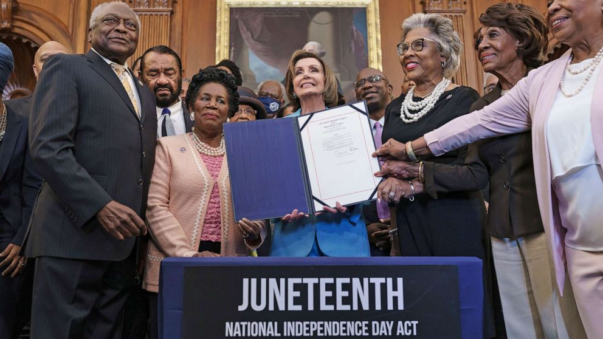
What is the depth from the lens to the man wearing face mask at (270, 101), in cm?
567.2
